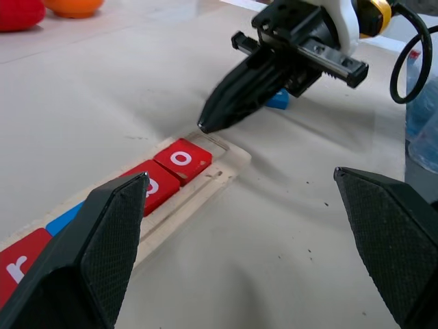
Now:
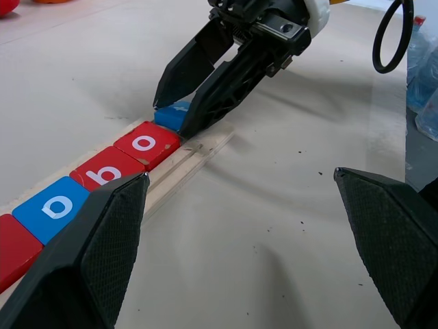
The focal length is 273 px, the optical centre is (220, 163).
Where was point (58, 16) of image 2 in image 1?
[79, 32]
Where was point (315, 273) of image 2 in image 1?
[322, 297]
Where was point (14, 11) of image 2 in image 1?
[37, 24]
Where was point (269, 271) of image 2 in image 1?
[279, 293]
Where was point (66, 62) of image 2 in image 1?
[87, 78]
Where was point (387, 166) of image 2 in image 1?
hidden
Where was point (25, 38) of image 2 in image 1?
[48, 51]
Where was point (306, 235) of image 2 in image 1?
[313, 260]
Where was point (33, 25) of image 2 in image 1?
[56, 40]
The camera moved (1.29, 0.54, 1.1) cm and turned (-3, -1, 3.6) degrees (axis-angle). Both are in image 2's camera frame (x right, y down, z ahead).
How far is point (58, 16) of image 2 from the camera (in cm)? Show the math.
In image 1: (79, 32)
Lens distortion: small
Corrected for the turn = (79, 32) rotated by (3, 1, -3.6) degrees = (73, 25)
Shift in x = 73 − 58 = 15 px
Pixels from centre = 73 − 220 = -147 px
Depth = (focal length × move right − pixels from centre × move ahead) ÷ shift = (273 × 1.29 − (-147) × 1.1) ÷ 15 = (352.17 − (-161.7)) ÷ 15 = 513.87 ÷ 15 = 34.3 cm
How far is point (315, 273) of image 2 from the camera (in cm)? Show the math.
In image 1: (322, 297)
Lens distortion: small
Corrected for the turn = (322, 297) rotated by (3, 1, -3.6) degrees = (333, 274)
Shift in x = 333 − 315 = 18 px
Pixels from centre = 333 − 220 = 113 px
Depth = (focal length × move right − pixels from centre × move ahead) ÷ shift = (273 × 1.29 − 113 × 1.1) ÷ 18 = (352.17 − 124.3) ÷ 18 = 227.87 ÷ 18 = 12.7 cm
